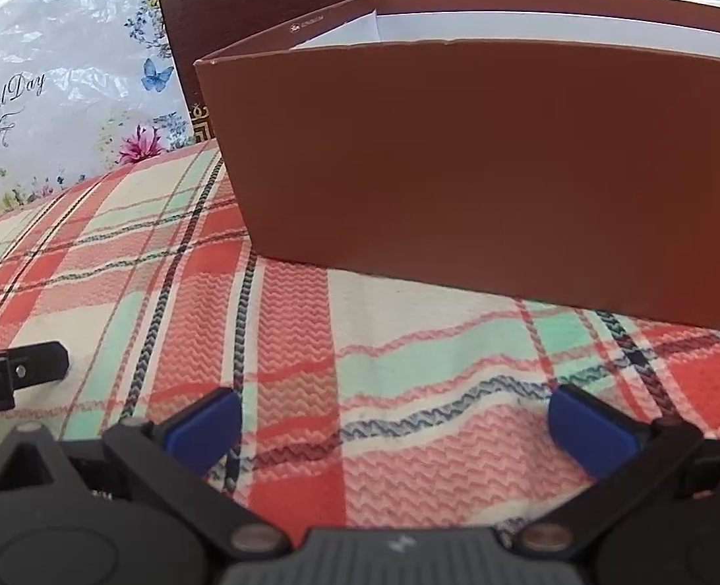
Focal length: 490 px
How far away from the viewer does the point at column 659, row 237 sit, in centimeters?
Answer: roughly 14 cm
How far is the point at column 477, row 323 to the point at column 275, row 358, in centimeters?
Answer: roughly 8 cm
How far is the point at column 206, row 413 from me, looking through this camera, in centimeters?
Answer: roughly 11 cm
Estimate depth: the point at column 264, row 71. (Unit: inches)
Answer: roughly 7 in
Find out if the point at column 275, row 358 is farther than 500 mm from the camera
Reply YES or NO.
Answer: NO
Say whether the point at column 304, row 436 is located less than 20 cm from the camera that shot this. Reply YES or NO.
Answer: YES
